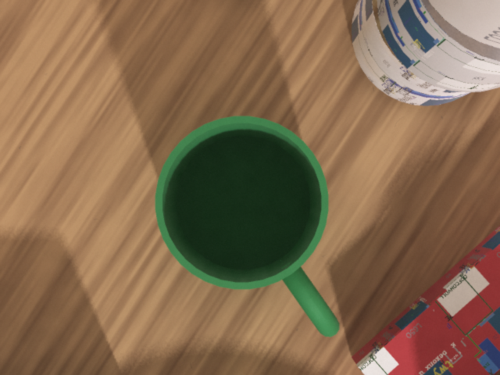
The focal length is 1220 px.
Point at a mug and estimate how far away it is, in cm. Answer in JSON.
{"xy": [246, 208], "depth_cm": 60.5}
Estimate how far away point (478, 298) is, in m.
0.570
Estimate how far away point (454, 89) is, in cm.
48.8
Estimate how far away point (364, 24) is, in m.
0.541
